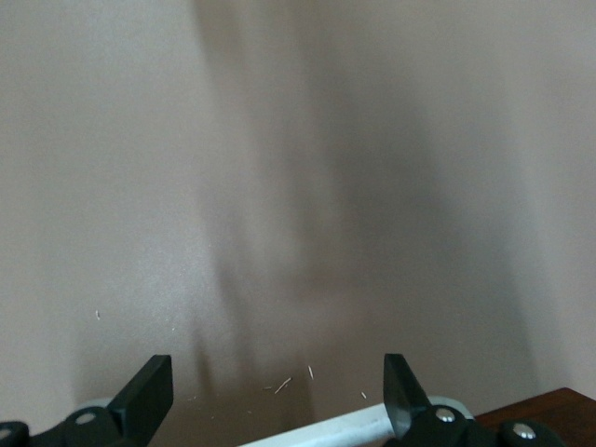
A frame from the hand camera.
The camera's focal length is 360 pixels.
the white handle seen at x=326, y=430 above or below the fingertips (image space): below
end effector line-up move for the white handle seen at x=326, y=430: right 2.1 centimetres, then down 2.1 centimetres
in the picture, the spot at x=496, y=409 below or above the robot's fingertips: below
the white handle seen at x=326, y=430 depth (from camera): 14.9 centimetres
